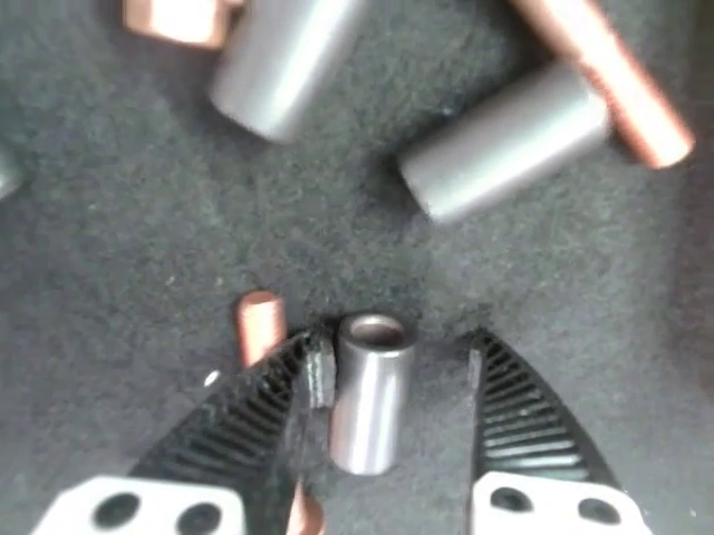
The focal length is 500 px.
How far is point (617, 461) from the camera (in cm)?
16.6
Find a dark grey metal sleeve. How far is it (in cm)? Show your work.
Position in the image: (519, 138)
Opposite edges: (416, 199), (597, 92)
Span in the image = √((597 - 416)² + (199 - 92)²) = 210 px
True span ≈ 4.1 cm
Distance = focal length · true span / span in the image = 500 · 4.1 / 210 = 9.8 cm
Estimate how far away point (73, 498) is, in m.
0.073
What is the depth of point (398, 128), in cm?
12.3
